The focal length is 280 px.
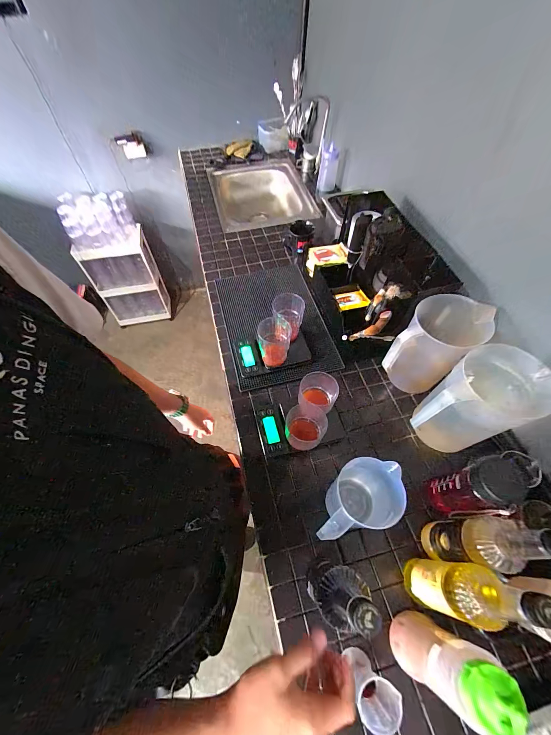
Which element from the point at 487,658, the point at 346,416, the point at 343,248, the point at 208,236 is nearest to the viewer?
the point at 487,658

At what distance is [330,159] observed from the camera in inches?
45.29

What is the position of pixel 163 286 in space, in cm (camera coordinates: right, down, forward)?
(-77.4, -53.8, 191.5)

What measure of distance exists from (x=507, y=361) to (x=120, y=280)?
199.5 cm

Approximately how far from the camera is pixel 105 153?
147.9 centimetres

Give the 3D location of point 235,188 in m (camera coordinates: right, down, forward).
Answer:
(-0.201, -0.875, 1.427)

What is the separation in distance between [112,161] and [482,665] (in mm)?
2161

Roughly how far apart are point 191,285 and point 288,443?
79.98 inches

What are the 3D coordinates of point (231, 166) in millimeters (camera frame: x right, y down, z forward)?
(-228, -1022, 1486)

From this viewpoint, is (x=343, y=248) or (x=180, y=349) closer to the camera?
(x=343, y=248)

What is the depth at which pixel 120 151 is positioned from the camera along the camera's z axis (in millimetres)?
1462

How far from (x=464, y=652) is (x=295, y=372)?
1.855ft

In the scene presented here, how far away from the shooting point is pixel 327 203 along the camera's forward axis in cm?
97.2

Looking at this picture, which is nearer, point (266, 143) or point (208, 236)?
point (208, 236)

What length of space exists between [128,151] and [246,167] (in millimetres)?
598

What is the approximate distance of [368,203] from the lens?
32.22 inches

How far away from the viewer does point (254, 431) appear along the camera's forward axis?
2.192 ft

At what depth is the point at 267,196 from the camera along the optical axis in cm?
156.4

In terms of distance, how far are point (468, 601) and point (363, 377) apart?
0.491 m

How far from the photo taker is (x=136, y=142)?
1.415m

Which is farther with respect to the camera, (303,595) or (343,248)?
(343,248)

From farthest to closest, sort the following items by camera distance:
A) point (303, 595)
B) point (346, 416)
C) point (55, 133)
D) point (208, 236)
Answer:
point (55, 133)
point (208, 236)
point (346, 416)
point (303, 595)

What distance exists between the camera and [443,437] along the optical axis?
1.996 ft
